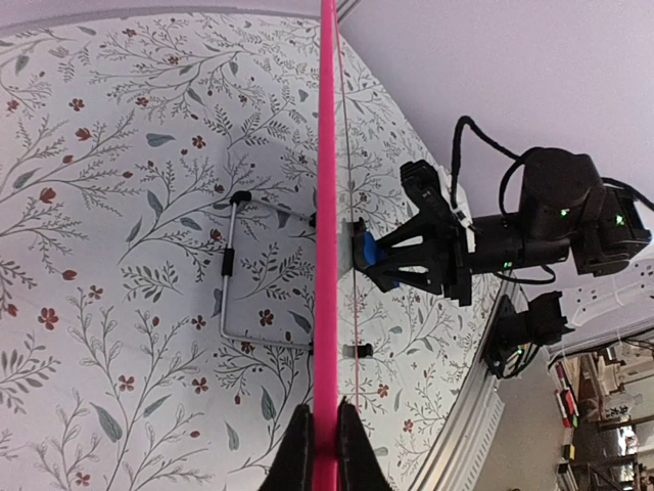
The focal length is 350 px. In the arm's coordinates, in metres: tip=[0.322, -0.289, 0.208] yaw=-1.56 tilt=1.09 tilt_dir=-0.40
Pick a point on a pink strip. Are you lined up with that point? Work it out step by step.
Pink strip: at (325, 335)
Where the gripper would land if it went straight down: (166, 406)
Gap right in the image ≈ -0.008 m (measured parallel to the ground, though from here the point appears right of the landing spot)
Gap up in the image ≈ 0.022 m
Image right, in the arm's axes = (cos(yaw), sin(yaw)) = (cos(-1.56), sin(-1.56)) = (0.011, -1.000)
Image up, in the arm's axes = (-sin(yaw), cos(yaw)) = (1.000, 0.011)
Move = gap right · image right + gap up · image up = -0.008 · (0.011, -1.000) + 0.022 · (1.000, 0.011) = (0.022, 0.008) m
Target = tip + move = (0.322, -0.289) + (0.022, 0.008) = (0.344, -0.281) m
Length of the move = √(0.022² + 0.008²) = 0.023 m
Lined up (within 0.02 m)? 0.023 ≥ 0.02, so no
